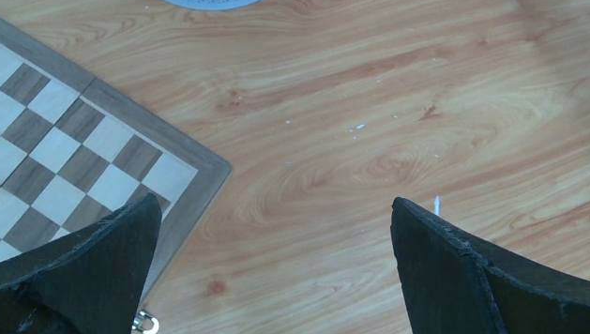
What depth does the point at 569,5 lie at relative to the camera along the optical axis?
0.47m

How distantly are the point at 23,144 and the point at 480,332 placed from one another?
35.1 centimetres

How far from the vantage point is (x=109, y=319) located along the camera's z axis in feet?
0.34

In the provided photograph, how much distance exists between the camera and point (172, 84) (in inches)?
14.84

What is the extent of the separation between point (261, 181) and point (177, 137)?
0.08 m

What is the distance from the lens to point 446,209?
15.10 inches

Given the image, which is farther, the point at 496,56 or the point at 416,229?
the point at 496,56

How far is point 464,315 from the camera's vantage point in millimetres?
95

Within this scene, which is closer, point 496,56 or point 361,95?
point 361,95

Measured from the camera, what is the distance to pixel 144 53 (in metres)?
0.38

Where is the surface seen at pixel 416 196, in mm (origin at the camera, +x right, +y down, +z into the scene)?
(112, 27, 383)

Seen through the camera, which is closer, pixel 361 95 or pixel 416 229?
pixel 416 229

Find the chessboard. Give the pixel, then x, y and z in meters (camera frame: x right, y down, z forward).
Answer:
[13,145], at (-0.228, -0.017, 0.316)

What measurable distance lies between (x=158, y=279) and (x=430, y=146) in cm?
27.4

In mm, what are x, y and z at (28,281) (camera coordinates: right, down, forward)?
(-48, 21, 71)

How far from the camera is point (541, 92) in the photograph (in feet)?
1.43

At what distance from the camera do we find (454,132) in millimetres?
407

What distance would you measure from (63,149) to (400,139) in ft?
0.99
